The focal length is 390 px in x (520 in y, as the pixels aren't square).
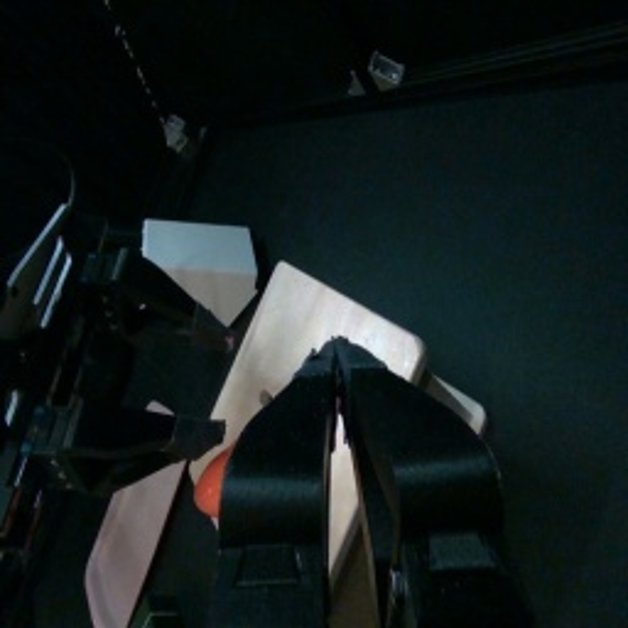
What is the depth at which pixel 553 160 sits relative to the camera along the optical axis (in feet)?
0.96

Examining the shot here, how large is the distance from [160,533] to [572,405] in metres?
0.44

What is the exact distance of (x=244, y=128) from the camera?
696 mm

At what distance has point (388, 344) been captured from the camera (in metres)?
0.23

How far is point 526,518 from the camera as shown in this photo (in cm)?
23.1

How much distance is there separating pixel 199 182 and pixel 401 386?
28.65 inches

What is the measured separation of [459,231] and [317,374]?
0.25 metres

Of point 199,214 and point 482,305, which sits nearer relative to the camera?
point 482,305

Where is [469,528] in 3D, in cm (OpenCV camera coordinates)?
(2.8, 3.0, 7.1)

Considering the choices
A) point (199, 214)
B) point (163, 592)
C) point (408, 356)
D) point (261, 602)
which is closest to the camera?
point (261, 602)

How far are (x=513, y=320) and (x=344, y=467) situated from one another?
0.15 meters

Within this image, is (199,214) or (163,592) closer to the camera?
(163,592)

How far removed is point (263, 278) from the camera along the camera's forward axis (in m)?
0.50

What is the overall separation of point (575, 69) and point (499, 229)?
115 mm

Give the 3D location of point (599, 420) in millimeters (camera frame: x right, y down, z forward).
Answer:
(166, 48, 223)

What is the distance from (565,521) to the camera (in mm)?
218

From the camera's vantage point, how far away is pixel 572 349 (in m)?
0.24

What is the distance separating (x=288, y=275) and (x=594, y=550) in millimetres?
234

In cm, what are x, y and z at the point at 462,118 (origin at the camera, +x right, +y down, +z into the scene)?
(14.0, -13.8, 36.6)

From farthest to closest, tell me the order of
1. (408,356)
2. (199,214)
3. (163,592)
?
1. (199,214)
2. (163,592)
3. (408,356)

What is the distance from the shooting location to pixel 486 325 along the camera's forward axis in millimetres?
286

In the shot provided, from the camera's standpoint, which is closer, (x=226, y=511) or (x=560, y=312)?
(x=226, y=511)

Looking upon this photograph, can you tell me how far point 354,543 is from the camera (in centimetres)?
22.6
